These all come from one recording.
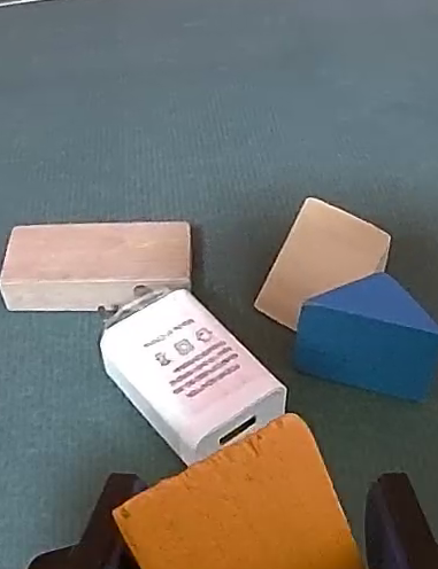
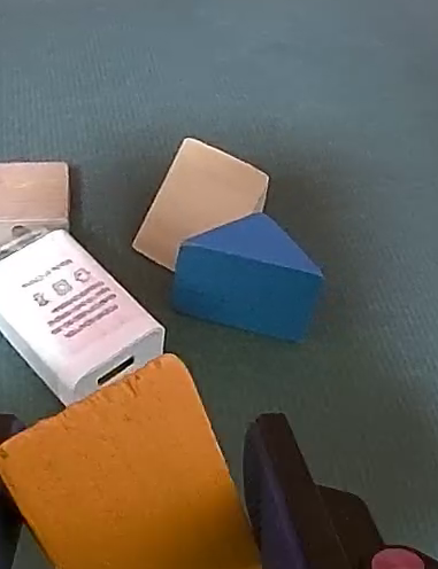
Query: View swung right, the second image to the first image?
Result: no
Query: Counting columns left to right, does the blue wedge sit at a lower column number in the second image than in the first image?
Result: yes
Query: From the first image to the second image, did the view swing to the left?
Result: no
